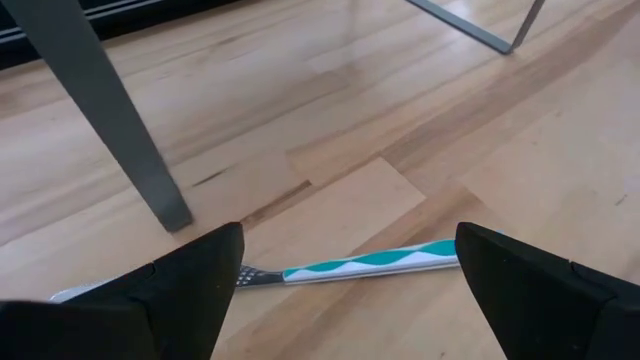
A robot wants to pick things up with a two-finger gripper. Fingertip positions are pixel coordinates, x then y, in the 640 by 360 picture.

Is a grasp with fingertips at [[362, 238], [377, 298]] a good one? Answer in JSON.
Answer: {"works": true}

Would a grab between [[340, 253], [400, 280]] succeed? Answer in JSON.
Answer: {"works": false, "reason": "slips"}

